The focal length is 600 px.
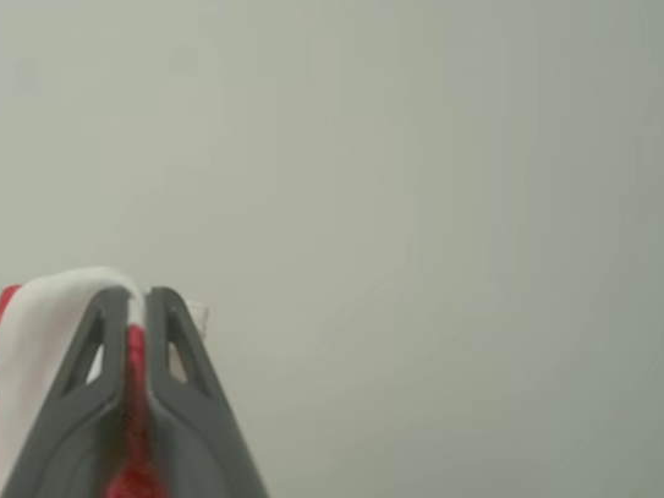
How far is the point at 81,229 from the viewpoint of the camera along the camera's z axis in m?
0.53

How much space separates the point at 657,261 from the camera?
521mm

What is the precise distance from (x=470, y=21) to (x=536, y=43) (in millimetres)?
48

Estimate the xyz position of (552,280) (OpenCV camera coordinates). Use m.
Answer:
(0.164, 0.024, 0.531)

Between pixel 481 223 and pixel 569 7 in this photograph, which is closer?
pixel 569 7

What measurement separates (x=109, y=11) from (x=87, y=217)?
0.604 feet

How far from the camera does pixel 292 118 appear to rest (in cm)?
50.5

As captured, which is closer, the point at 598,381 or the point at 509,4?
the point at 509,4

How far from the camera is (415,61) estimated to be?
49.1cm

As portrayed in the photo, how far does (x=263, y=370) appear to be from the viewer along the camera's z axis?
570 millimetres

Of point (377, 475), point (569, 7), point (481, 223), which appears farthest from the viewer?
point (377, 475)

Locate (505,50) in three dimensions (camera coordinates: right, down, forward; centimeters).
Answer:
(12.2, -14.5, 48.7)

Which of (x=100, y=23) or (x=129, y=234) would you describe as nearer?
(x=100, y=23)

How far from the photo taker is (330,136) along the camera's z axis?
509mm

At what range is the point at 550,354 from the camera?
54.5 centimetres

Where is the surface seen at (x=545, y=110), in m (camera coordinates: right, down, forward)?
(0.151, -0.102, 0.497)

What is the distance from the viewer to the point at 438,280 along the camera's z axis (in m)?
0.54

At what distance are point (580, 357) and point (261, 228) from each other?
0.27m

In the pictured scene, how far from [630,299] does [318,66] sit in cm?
29.5

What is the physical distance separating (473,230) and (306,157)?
14.3 cm

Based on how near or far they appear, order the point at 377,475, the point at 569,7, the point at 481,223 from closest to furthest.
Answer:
the point at 569,7 → the point at 481,223 → the point at 377,475

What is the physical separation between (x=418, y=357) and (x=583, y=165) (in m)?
0.20

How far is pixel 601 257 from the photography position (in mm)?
523
